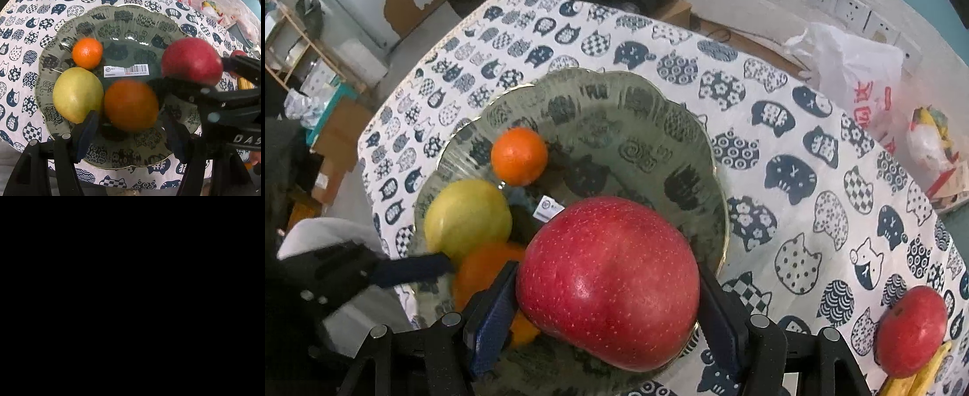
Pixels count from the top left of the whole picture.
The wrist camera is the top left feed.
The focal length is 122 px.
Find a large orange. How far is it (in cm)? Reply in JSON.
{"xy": [131, 104], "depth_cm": 12.1}
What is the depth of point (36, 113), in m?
0.150
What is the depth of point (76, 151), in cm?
6.3
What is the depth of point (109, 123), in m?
0.172
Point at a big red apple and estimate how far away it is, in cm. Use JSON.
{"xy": [192, 61], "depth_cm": 10.0}
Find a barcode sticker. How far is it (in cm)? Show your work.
Pixel: (126, 70)
Opposite edges: (103, 72), (148, 70)
Size in the image = √((148 - 103)² + (72 - 70)²) = 45 px
Actual size ≈ 7.5 cm
Depth = focal length × actual size / size in the image = 122 × 7.5 / 45 = 20.3 cm
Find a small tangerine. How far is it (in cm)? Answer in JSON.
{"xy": [87, 53], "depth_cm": 16.4}
